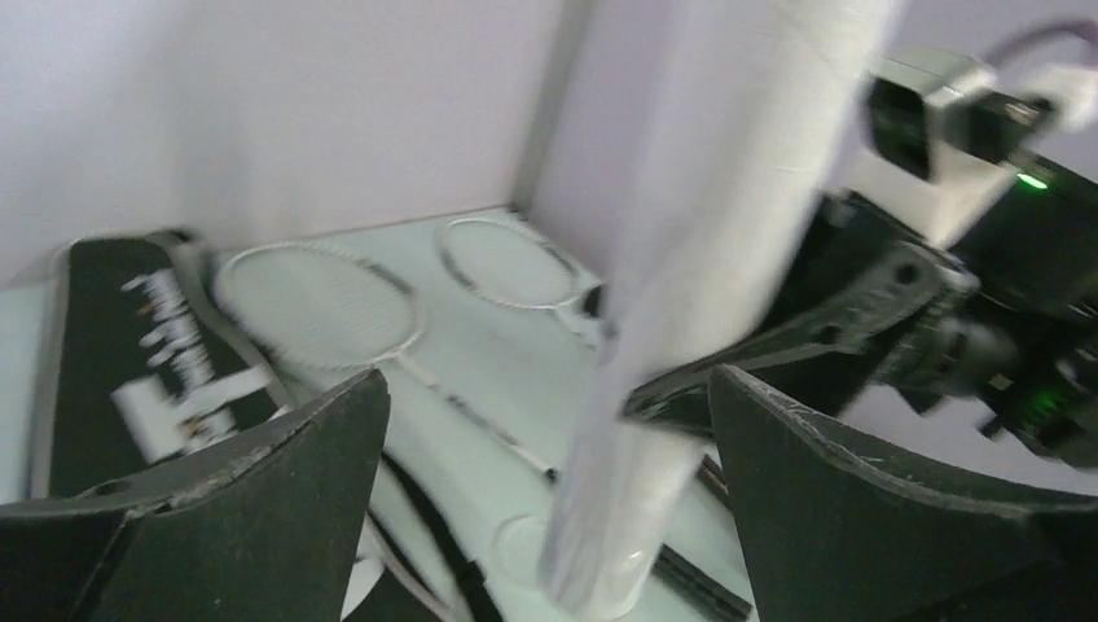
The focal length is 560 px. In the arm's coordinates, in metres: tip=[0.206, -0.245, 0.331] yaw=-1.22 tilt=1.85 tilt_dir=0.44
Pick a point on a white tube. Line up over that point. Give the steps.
White tube: at (699, 305)
Where the gripper would land: below the picture
Offset right in the picture ≈ 0.060 m
Offset up in the picture ≈ 0.059 m
Picture right, in the arm's axes = (cos(yaw), sin(yaw)) = (cos(-1.22), sin(-1.22)) = (0.344, -0.939)
Picture up, in the arm's axes = (-sin(yaw), cos(yaw)) = (0.939, 0.344)
Move = offset right × picture right + offset up × picture up = 0.060 × (0.344, -0.939) + 0.059 × (0.939, 0.344) = (0.076, -0.036) m
New position = tip + move = (0.206, -0.245) + (0.076, -0.036) = (0.282, -0.281) m
Distance to move = √(0.076² + (-0.036)²) = 0.084 m
Lined up already (within 0.02 m)? 0.084 ≥ 0.02, so no
